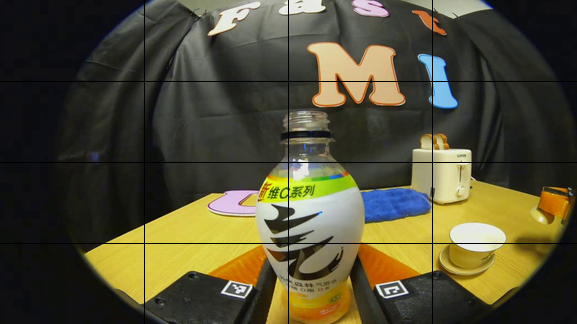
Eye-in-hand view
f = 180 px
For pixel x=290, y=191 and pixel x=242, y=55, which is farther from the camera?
pixel x=242, y=55

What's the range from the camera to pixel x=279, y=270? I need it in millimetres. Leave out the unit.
91

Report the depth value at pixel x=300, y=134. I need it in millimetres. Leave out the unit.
96

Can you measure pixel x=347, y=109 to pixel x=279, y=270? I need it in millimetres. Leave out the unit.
696

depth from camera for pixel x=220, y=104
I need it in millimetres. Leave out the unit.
796

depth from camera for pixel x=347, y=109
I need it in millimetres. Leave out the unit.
661

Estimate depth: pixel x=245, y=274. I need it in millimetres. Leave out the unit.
86

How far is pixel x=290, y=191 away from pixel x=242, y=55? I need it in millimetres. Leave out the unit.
938

